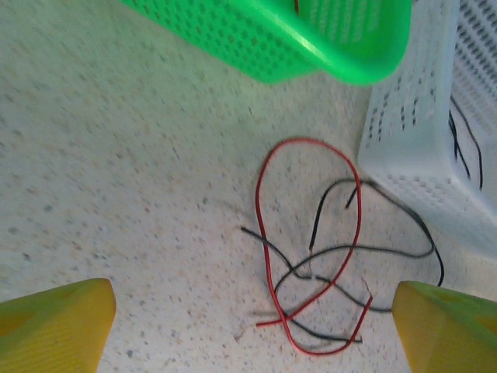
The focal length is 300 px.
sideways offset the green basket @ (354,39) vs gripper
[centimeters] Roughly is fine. Relative to the jaws, the side-to-side position of the green basket @ (354,39) is 8 centimeters to the right.
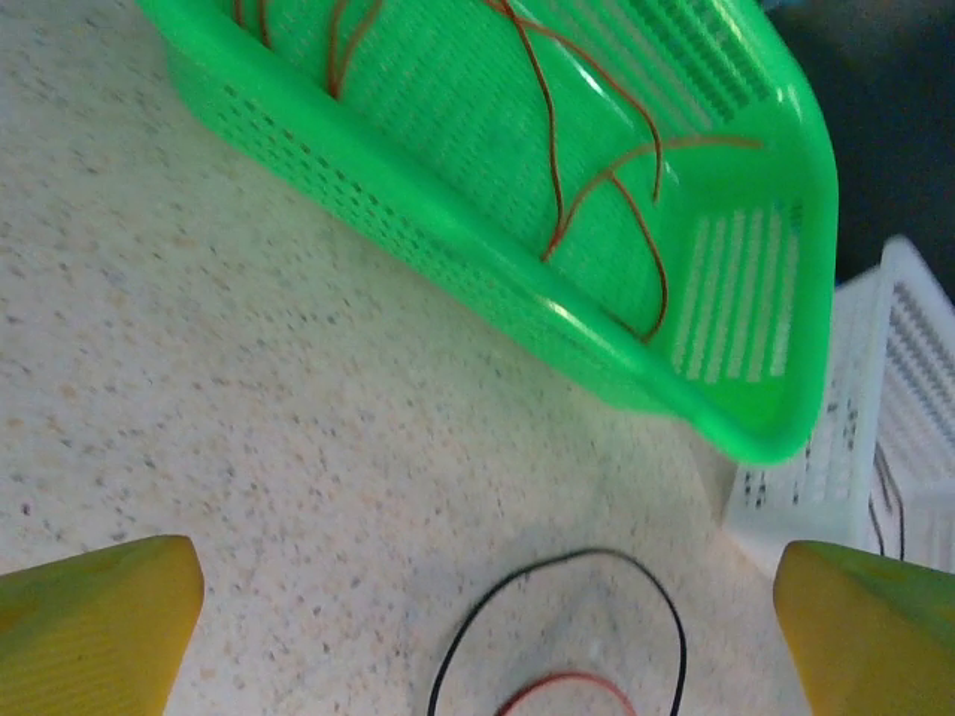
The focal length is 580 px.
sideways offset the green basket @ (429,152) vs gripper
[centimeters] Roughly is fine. Relative to the jaws, the side-to-side position of the green basket @ (429,152) is 3 centimeters to the left.
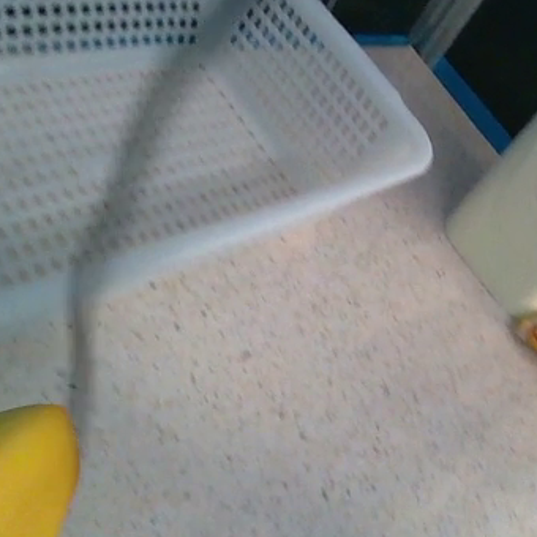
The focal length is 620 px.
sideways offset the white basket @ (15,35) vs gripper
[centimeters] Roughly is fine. Relative to the jaws, the side-to-side position of the white basket @ (15,35) is 25 centimeters to the left.
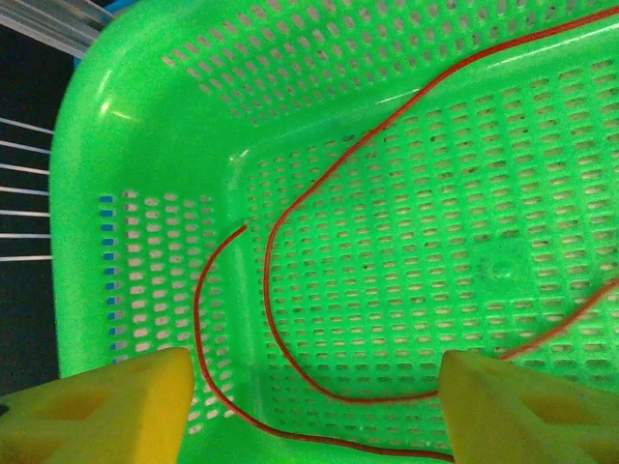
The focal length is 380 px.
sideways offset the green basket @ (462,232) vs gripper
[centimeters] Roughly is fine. Relative to the jaws, the side-to-side position of the green basket @ (462,232) is 7 centimeters to the right.
